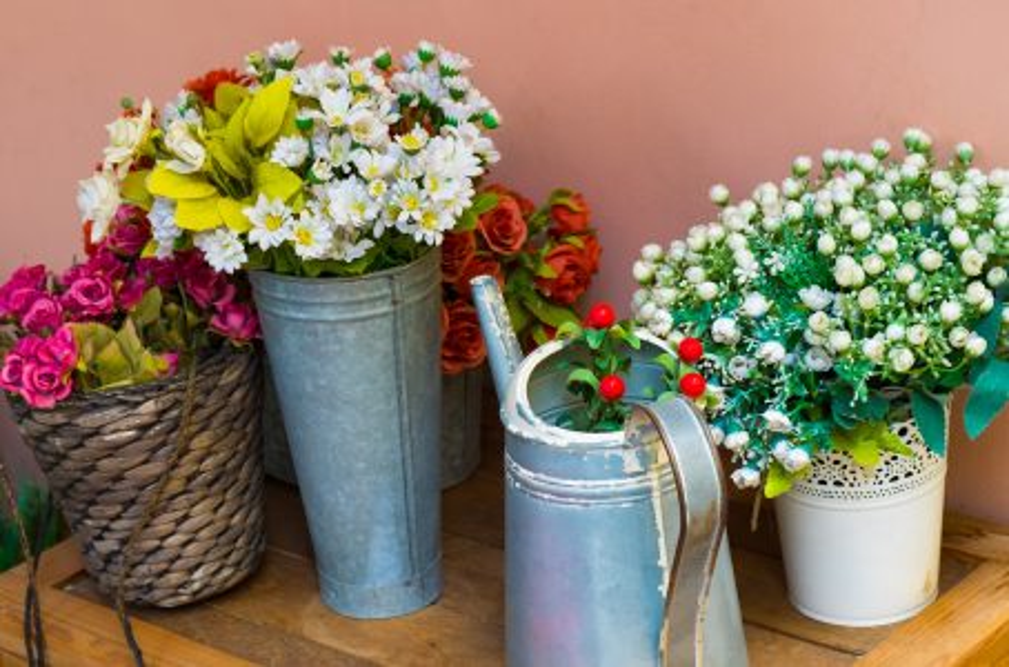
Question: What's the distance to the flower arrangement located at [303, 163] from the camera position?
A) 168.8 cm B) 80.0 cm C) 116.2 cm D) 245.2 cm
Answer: A

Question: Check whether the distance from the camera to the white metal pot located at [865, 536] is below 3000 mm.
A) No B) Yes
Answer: B

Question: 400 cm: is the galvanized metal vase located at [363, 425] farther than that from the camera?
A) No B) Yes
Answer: A

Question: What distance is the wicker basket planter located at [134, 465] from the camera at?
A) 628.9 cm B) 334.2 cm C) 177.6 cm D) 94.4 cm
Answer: C

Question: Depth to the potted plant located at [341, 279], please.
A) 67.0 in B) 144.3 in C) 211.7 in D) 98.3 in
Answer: A

